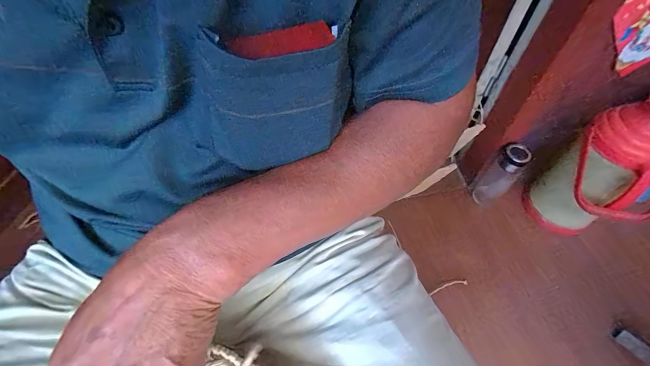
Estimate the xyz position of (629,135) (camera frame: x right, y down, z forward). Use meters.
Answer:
(0.573, -0.089, 0.613)

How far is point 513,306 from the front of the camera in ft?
2.532

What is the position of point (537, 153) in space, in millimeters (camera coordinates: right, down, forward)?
(520, -73, 798)

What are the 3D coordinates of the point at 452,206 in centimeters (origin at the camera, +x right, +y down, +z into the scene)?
(35.4, 6.5, 90.7)

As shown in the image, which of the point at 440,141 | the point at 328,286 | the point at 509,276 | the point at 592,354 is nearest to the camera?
the point at 440,141

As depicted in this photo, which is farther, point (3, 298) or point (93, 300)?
point (3, 298)

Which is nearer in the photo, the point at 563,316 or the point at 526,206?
the point at 563,316

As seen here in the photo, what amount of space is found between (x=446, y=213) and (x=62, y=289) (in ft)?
2.760

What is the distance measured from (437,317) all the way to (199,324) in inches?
8.56

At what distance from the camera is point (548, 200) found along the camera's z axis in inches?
31.36

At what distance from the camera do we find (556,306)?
75.3 centimetres

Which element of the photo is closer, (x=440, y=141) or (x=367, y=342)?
(x=440, y=141)

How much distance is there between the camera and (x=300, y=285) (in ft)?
1.097

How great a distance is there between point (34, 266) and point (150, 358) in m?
0.243

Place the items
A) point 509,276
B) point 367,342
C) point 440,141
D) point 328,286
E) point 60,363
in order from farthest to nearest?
point 509,276
point 328,286
point 367,342
point 440,141
point 60,363

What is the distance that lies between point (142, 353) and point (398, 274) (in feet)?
0.769

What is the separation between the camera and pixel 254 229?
209mm

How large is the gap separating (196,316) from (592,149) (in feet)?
2.551

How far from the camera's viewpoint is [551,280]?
0.782m

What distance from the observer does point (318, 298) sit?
12.79 inches

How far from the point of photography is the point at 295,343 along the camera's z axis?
0.309 metres

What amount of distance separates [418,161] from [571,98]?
26.36 inches

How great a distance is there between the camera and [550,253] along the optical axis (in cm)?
80.4
